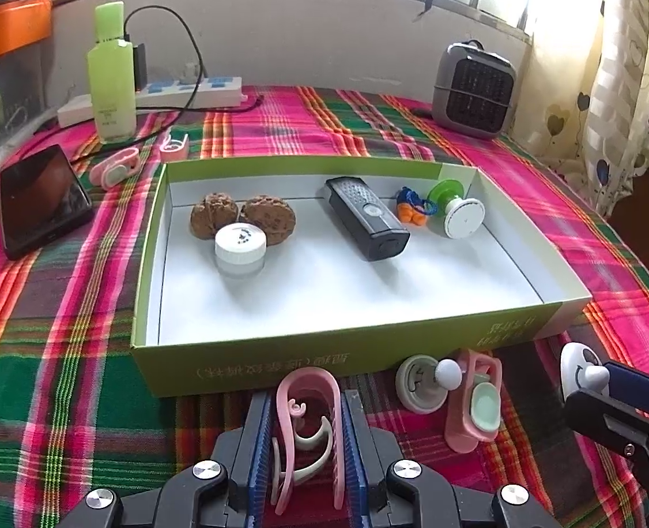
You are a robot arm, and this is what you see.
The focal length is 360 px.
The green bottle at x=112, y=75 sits 10.6 inches from the camera.
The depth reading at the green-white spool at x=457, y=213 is 8.9 inches.
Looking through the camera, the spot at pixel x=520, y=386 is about 6.3 inches away.
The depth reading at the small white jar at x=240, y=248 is 6.9 inches.
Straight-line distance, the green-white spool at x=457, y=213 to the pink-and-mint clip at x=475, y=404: 5.4 inches.
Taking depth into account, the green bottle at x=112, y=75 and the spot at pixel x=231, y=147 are 5.9 inches apart.
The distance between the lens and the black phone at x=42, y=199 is 8.2 inches.
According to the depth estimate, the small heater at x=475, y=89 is 16.5 inches from the camera.
